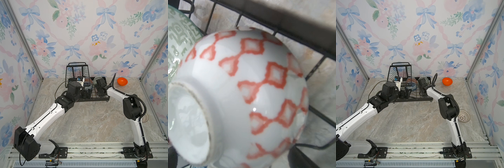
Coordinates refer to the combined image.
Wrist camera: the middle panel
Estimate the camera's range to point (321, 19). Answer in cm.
10.3 centimetres
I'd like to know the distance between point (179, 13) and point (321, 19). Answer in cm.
11.6 centimetres
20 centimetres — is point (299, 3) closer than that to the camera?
yes
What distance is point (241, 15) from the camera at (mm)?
131 millimetres
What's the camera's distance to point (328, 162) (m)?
0.109 metres
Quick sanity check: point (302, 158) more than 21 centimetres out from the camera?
no
